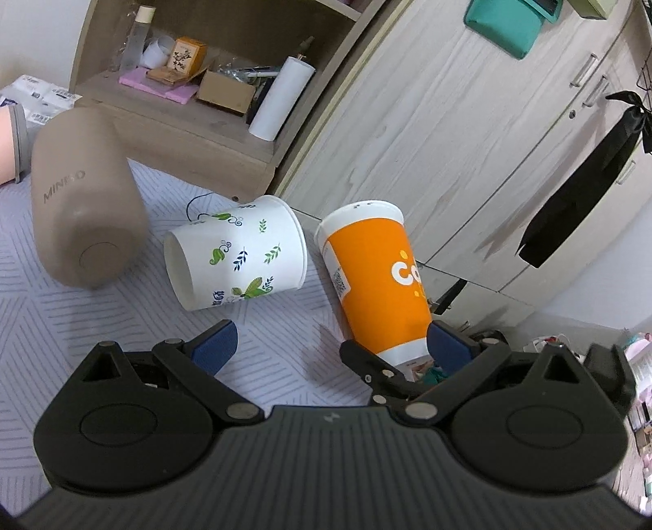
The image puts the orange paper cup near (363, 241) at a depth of 10in.
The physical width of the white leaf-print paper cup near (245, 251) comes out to 2in.
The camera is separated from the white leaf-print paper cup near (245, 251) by 7in.
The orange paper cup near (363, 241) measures 3in across.
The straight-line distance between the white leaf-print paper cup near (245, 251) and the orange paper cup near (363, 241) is 4in.
